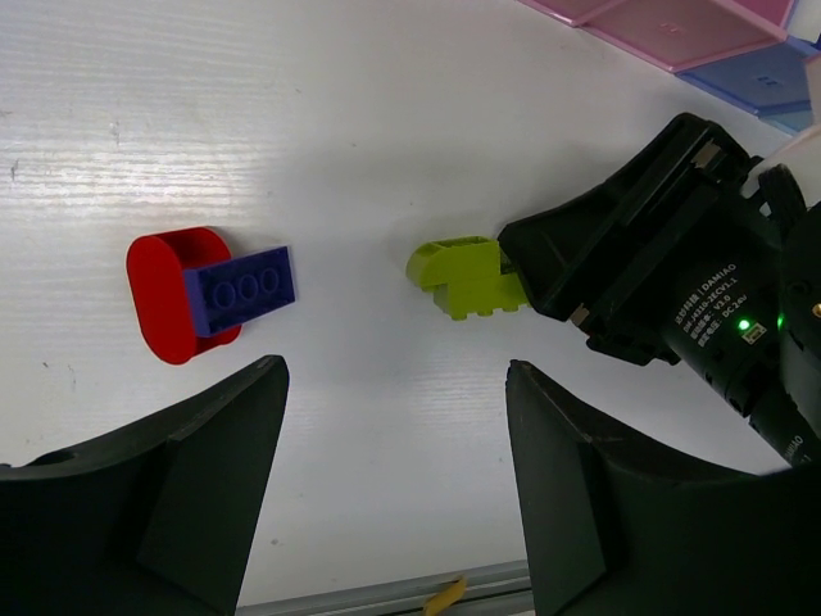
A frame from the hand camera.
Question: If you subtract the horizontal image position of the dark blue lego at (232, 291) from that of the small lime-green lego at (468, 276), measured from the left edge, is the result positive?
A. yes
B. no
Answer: A

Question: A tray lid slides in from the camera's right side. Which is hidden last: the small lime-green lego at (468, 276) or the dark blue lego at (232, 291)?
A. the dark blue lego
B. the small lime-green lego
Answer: A

